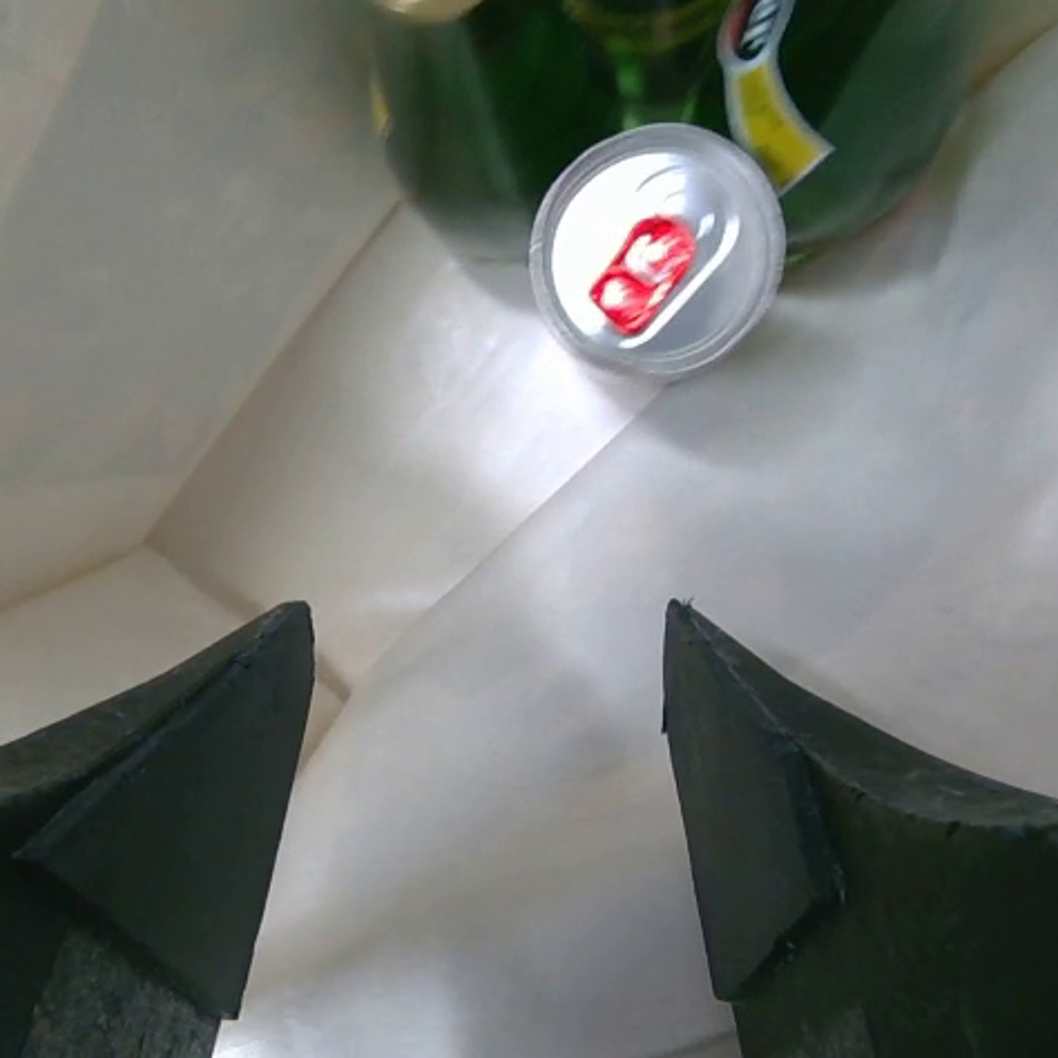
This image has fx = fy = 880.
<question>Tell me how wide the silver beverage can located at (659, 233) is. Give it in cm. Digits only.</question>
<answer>5.3</answer>
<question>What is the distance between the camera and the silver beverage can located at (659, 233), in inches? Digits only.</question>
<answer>7.2</answer>
